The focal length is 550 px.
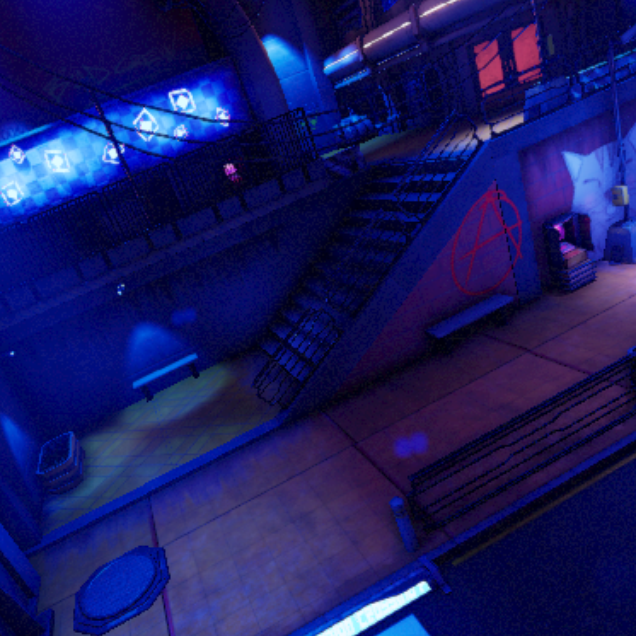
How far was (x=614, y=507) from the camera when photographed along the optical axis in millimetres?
8936

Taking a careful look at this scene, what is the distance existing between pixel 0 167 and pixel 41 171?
1504 millimetres

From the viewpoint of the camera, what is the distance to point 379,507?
33.9 ft

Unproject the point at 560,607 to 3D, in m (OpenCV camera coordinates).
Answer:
(3.40, 4.12, 7.58)

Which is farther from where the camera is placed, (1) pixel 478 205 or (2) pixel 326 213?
(2) pixel 326 213

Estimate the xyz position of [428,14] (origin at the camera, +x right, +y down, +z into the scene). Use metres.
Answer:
(4.16, -11.56, 22.76)

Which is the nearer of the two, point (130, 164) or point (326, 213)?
point (326, 213)

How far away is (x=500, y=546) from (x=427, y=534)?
1189 mm

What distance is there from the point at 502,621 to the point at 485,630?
28cm

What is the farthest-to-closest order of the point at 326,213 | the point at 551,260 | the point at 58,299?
1. the point at 326,213
2. the point at 58,299
3. the point at 551,260

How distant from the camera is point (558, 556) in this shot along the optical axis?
8371 millimetres

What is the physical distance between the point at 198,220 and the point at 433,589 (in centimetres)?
1415

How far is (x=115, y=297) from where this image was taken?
18158 millimetres

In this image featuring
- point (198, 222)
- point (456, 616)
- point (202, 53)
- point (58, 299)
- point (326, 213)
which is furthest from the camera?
point (202, 53)

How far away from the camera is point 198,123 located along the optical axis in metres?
24.3

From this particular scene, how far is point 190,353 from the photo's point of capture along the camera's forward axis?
64.1 feet

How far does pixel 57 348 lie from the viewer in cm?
1774

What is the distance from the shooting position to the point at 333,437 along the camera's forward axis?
43.0 ft

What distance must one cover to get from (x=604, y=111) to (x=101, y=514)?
17.4 m

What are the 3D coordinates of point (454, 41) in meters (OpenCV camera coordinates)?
(5.36, -10.92, 23.62)

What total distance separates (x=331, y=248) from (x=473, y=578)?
13.4 meters

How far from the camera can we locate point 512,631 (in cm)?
744

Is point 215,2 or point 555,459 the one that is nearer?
point 555,459
